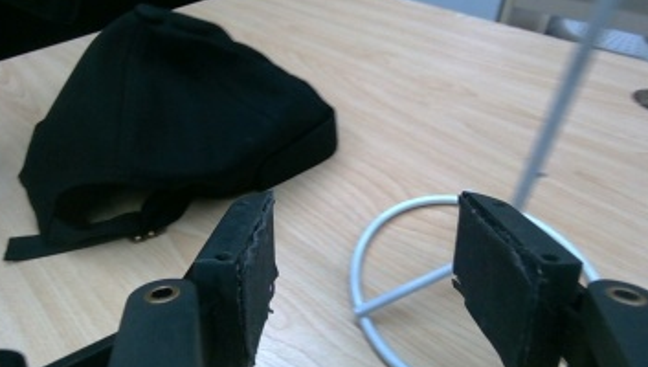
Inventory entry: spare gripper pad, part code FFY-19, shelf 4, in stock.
What's the range from the camera to the cap at (164, 105)? No need to be exact.
Answer: Roughly 23 centimetres from the viewpoint.
How far is the strap at (81, 230) from where the picture was taken? No need to be exact.
Answer: 24 centimetres from the camera.
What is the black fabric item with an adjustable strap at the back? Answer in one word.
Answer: Cap
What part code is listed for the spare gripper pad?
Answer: FFY-19
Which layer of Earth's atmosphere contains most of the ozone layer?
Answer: The stratosphere
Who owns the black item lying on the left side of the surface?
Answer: The photo doesn't show who owns it.
Find the distance between the cap at (164, 105) and the point at (35, 189). No need to be exact.
Answer: Roughly 10 centimetres.
Can you measure the strap at (81, 230) to the point at (369, 301)? No need to be exact.
Answer: 18 centimetres or so.
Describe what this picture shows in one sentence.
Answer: Two dark gripper fingers reach over a light wooden tabletop, with a black cap on the left and a pale wire ring with a rod on the right.
